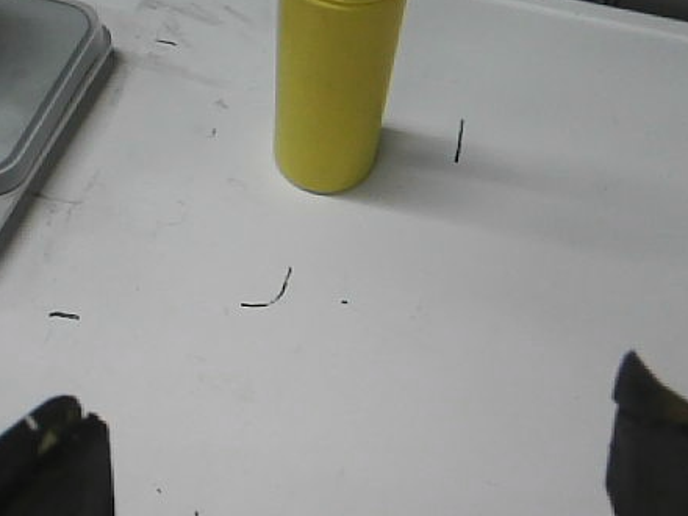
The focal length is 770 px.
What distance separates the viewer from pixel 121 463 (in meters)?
0.372

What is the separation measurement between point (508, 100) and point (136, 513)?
353 millimetres

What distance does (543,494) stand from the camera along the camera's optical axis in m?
0.387

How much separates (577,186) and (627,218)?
0.036m

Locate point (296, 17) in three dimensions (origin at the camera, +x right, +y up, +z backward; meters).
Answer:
(-0.023, 0.116, -0.370)

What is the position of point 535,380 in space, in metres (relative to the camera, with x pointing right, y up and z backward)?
(0.103, -0.066, -0.420)

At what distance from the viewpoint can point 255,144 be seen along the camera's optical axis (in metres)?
0.487

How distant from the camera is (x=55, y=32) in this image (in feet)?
1.530

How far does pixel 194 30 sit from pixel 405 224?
211 mm

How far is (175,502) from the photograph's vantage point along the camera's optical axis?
1.199 feet

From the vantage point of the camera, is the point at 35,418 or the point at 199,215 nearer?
the point at 35,418

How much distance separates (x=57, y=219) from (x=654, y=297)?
0.350 metres

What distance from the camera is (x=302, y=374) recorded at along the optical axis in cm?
40.7

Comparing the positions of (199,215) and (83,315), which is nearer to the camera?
(83,315)

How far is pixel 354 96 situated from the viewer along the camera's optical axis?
41.0cm

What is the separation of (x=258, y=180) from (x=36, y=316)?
0.149m

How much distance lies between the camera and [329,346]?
417 millimetres

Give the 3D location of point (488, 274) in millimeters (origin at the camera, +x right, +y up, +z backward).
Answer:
(85, -10, -453)

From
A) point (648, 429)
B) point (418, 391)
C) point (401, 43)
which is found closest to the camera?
point (648, 429)

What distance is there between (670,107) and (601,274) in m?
0.161

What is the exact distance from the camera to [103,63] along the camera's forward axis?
509 millimetres

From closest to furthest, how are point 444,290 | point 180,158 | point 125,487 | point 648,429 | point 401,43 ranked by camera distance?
point 648,429, point 125,487, point 444,290, point 180,158, point 401,43

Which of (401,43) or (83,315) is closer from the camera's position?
(83,315)
